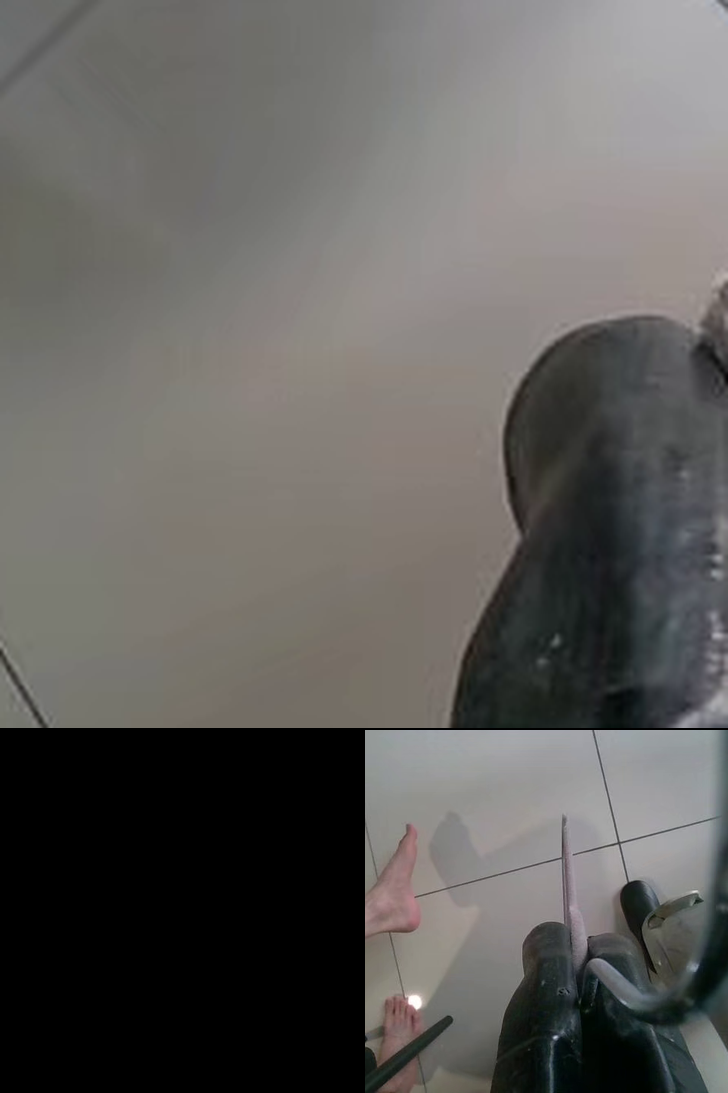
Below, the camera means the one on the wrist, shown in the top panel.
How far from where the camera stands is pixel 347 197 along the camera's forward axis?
0.815 metres

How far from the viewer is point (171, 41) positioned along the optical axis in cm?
87.6

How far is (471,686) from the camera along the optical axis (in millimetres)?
69

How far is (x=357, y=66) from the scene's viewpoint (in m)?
0.828

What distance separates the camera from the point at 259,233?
830mm

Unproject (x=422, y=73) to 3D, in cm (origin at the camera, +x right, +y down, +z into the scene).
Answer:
(3.8, -17.3, 81.0)

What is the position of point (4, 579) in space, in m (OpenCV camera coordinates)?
(-0.216, 0.134, 0.841)

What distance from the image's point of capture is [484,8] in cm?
80.1

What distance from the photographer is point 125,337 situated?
0.847 metres

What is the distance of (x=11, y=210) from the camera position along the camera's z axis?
2.927 feet

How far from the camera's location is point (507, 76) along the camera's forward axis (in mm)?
786
